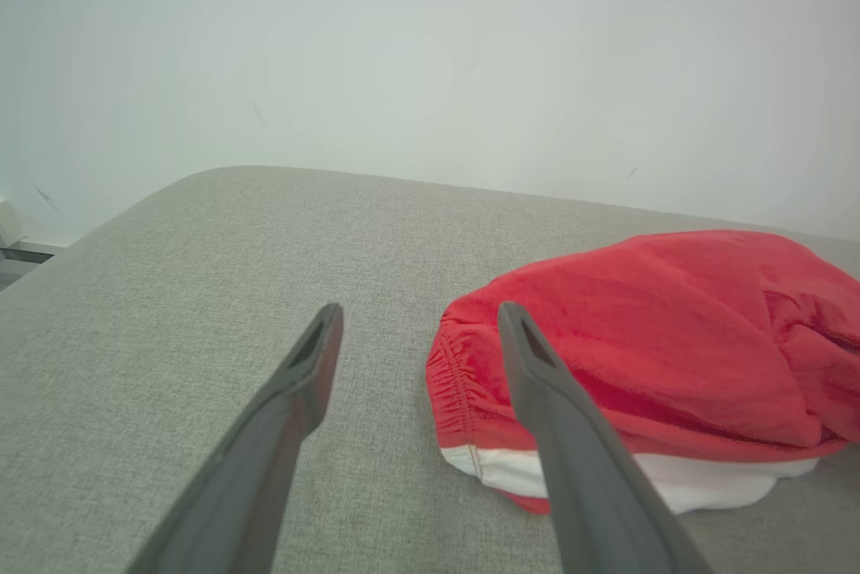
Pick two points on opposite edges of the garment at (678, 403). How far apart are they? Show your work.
Actual size: about 12.9 cm
Edges: (663, 233), (688, 510)
Size in pixels = sqrt((688 - 663)^2 + (510 - 233)^2) = 278 px
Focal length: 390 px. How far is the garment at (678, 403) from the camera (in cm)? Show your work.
Depth = focal length * actual size / size in pixels = 390 * 12.9 / 278 = 18.1 cm
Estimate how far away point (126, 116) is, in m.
0.613
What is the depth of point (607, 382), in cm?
16.5
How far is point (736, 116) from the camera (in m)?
0.526
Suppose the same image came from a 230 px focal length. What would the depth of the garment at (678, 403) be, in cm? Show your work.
Depth = focal length * actual size / size in pixels = 230 * 12.9 / 278 = 10.7 cm
